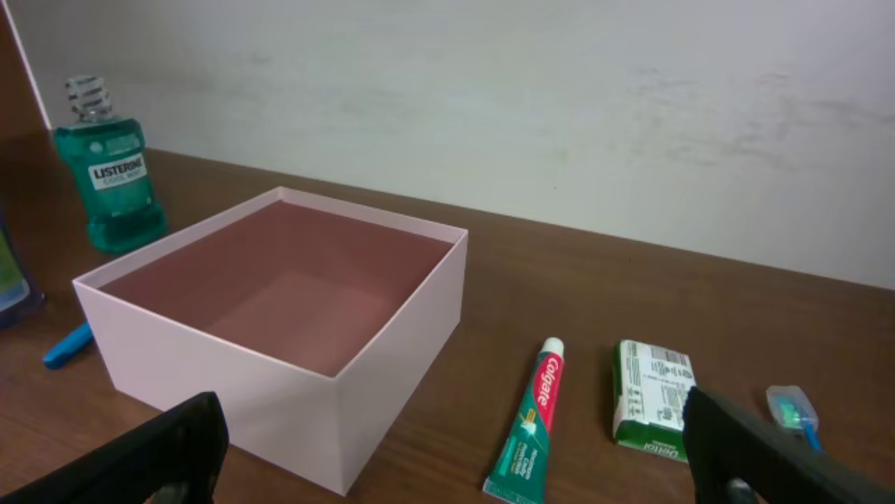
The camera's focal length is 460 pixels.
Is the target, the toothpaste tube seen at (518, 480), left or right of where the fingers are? Right, judging by the image.
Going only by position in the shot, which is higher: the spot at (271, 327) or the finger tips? The spot at (271, 327) is higher in the shot.
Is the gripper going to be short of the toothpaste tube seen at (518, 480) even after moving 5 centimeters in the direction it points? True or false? true
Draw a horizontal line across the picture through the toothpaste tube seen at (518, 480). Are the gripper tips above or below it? The gripper tips appear above the toothpaste tube seen at (518, 480) in the picture.
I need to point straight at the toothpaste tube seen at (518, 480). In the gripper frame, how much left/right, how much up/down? You'd move 4.3 centimeters to the right and 16.1 centimeters down.
